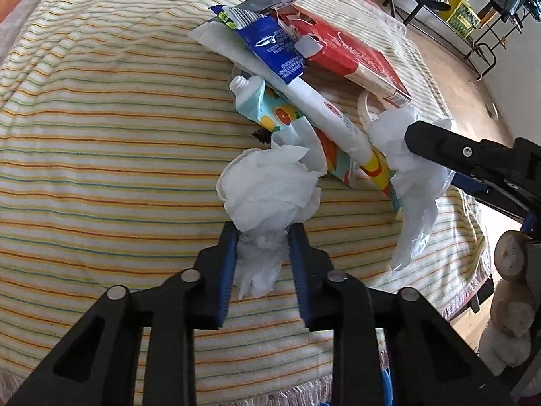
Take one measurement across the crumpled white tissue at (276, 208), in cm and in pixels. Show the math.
True span ≈ 4.6 cm
Endpoints: (228, 217), (320, 201)
Span in pixels = √((320 - 228)² + (217 - 201)²) = 93 px
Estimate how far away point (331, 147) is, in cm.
15.1
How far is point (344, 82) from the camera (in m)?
0.216
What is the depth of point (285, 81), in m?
0.130
